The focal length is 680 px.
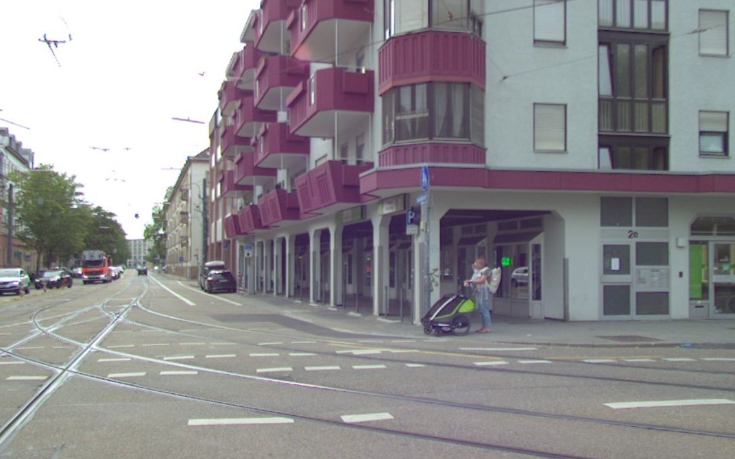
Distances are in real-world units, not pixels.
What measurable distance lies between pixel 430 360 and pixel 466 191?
8.24m

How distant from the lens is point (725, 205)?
19442 mm

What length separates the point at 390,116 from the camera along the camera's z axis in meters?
18.0

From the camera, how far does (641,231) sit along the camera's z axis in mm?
18905

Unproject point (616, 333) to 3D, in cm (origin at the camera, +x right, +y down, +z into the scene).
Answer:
(525, 214, 1461)

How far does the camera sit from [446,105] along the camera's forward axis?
1726 centimetres

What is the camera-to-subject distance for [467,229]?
24175 mm

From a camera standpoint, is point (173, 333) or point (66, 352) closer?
point (66, 352)

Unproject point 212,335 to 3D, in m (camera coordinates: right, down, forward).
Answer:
(-3.36, 2.23, 14.66)

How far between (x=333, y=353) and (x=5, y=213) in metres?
66.6

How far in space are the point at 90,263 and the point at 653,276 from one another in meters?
60.9

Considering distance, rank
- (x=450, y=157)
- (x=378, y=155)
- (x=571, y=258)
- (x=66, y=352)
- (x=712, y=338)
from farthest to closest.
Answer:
(x=378, y=155) → (x=571, y=258) → (x=450, y=157) → (x=712, y=338) → (x=66, y=352)

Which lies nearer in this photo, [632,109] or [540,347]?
[540,347]

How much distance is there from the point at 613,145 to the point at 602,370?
38.8 ft

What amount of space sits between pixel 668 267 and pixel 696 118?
4.09 meters

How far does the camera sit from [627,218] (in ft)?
62.0

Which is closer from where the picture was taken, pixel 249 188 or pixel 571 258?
pixel 571 258

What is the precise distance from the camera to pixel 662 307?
62.1 feet

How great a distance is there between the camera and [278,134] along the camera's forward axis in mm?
28758

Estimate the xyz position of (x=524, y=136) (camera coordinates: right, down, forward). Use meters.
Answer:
(4.14, -2.39, 18.36)

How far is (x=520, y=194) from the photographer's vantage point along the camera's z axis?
18.3 m

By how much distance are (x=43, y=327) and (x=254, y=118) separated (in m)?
21.1

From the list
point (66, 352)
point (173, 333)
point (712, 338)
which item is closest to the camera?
point (66, 352)
